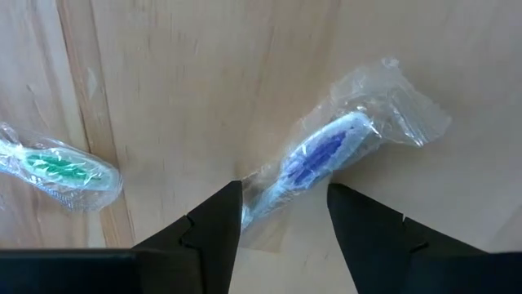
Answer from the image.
am i left of the green-bristled wrapped toothbrush @ (57, 167)
True or false? Answer: false
In the hand cam, gripper up or down to aim squarely at the wrapped blue-bristled toothbrush @ (318, 155)? Answer: up
To get my fingers lined up with the wrapped blue-bristled toothbrush @ (318, 155), which way and how far do I move sideways in inches? Answer: right 0.4 inches
Vertically, in the tool's frame, how far is it from the tool tip's line to the green-bristled wrapped toothbrush @ (57, 167) in inches? Answer: up 0.5 inches
